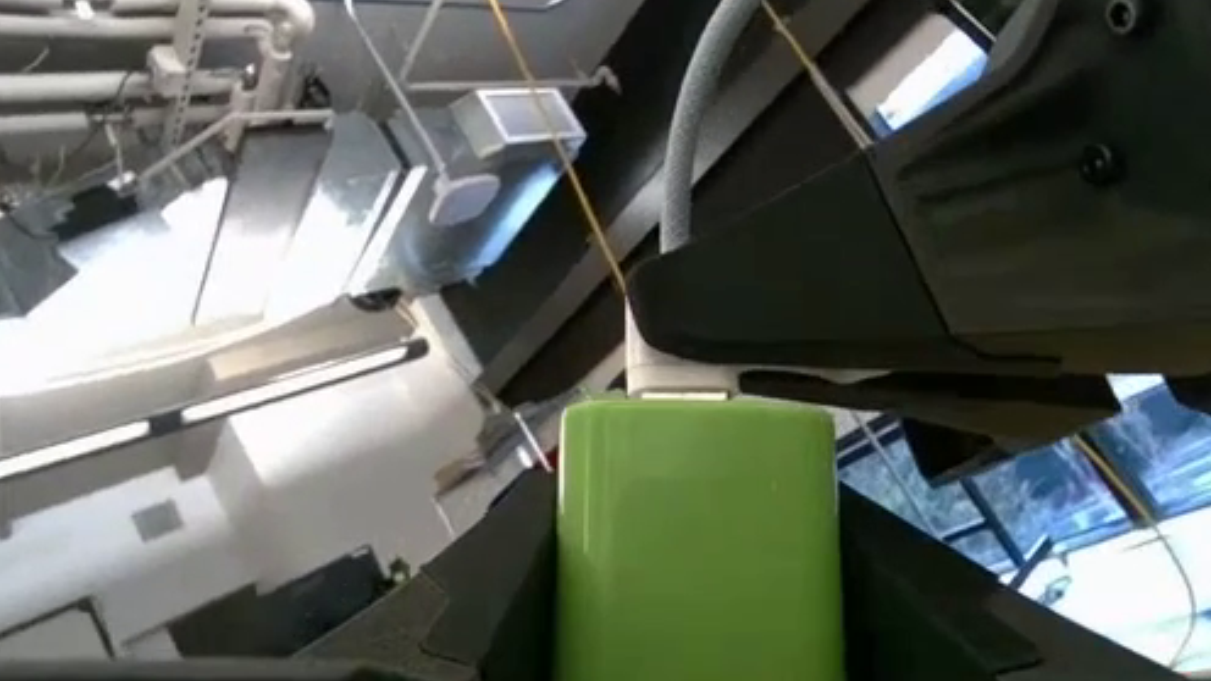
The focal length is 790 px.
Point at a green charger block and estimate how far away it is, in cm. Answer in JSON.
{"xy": [699, 604], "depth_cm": 8.1}
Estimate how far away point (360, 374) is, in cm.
460.7
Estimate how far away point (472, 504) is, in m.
4.637
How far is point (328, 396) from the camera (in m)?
4.450
